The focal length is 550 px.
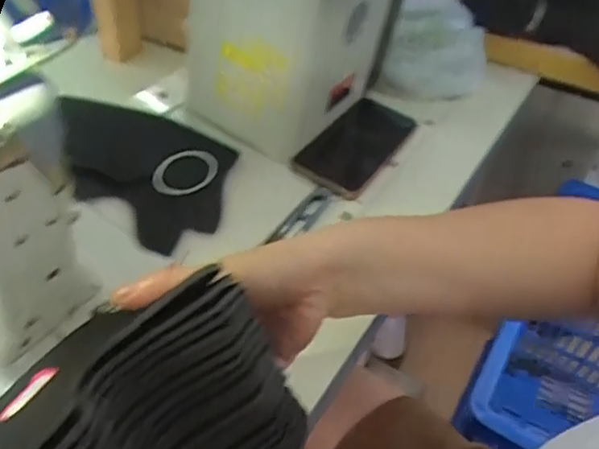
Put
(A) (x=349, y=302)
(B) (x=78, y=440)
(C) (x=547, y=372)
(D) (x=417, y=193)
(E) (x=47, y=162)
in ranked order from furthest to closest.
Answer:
(C) (x=547, y=372)
(D) (x=417, y=193)
(A) (x=349, y=302)
(E) (x=47, y=162)
(B) (x=78, y=440)

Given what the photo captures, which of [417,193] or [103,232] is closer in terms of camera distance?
[103,232]

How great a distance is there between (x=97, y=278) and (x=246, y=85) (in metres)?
0.225

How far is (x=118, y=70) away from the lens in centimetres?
67.2

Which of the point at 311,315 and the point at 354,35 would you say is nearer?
the point at 311,315

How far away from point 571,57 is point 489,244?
0.603m

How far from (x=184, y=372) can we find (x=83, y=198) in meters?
0.250

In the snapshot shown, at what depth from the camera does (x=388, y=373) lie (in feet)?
3.455

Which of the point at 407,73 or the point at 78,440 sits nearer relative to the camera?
the point at 78,440

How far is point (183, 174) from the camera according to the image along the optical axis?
484 millimetres

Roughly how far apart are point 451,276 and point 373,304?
5.2cm

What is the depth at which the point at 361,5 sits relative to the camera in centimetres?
49.3

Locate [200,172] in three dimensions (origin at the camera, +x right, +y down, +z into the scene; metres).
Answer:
(-0.088, -0.046, 0.491)

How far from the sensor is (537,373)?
3.398 ft

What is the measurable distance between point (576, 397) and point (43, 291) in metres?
0.974

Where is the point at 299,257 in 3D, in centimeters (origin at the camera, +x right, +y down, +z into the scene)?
(0.0, 1.8, 30.5)

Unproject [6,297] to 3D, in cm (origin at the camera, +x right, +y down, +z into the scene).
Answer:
(-17.0, 4.2, 31.8)

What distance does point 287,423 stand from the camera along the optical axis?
0.884 ft

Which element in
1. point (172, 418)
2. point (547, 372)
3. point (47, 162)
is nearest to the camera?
point (172, 418)

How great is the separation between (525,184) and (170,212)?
688mm

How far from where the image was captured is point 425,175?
61.9 centimetres

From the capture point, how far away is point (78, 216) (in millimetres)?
442

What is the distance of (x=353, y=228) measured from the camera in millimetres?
328
